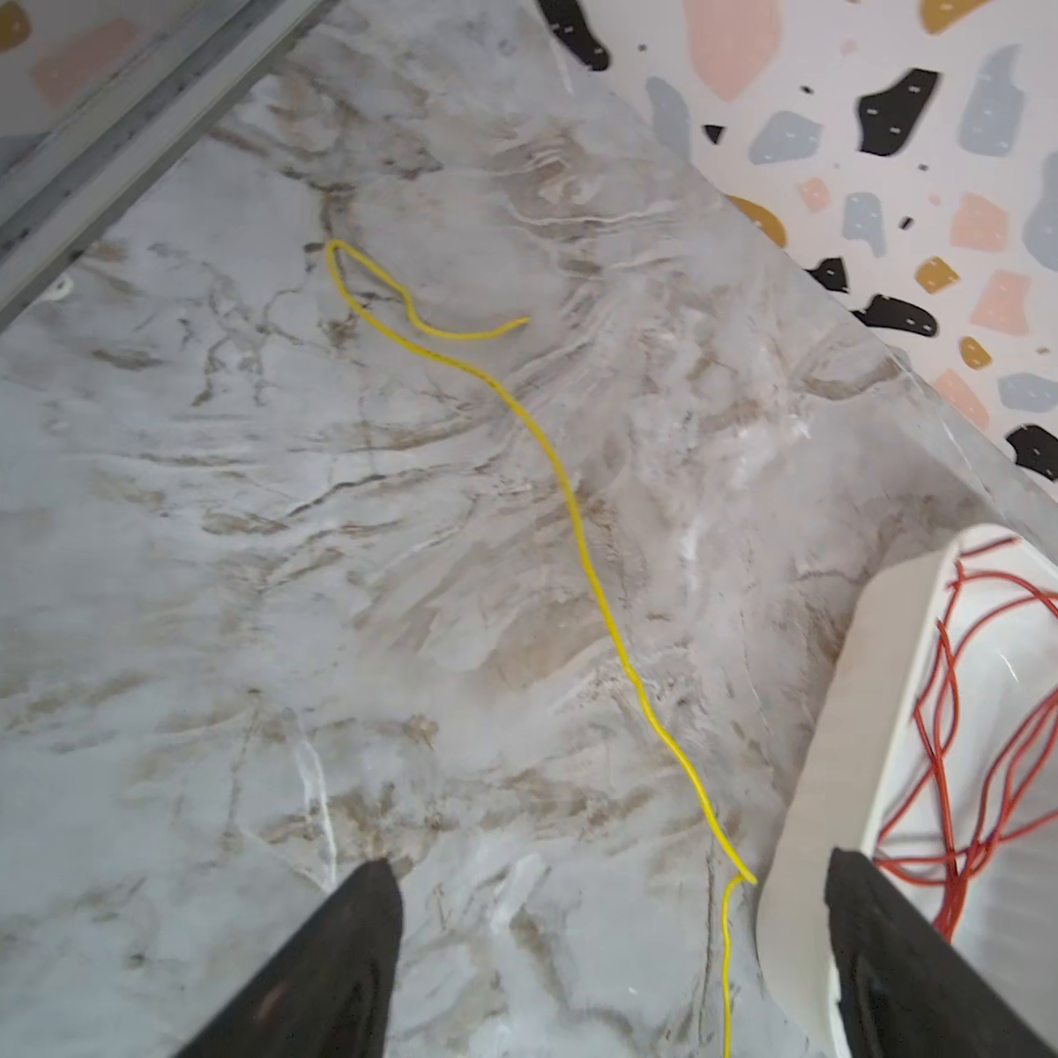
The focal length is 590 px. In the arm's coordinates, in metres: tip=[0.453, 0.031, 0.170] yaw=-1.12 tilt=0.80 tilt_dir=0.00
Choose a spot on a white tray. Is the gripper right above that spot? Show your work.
White tray: at (1043, 920)
Spot straight below the gripper: (449, 789)
Error right in the image ≈ 0.290 m
Error up in the image ≈ -0.071 m
Image right, in the arm's axes = (cos(yaw), sin(yaw)) = (cos(-1.12), sin(-1.12)) = (0.436, -0.900)
Image up, in the arm's axes = (-sin(yaw), cos(yaw)) = (0.900, 0.436)
Move = error right · image right + error up · image up = 0.290 · (0.436, -0.900) + (-0.071) · (0.900, 0.436) = (0.063, -0.292) m
New position = tip + move = (0.453, 0.031) + (0.063, -0.292) = (0.516, -0.261) m
Distance to move = √(0.063² + (-0.292)²) = 0.299 m
Lined up (within 0.02 m)? 0.299 ≥ 0.02, so no
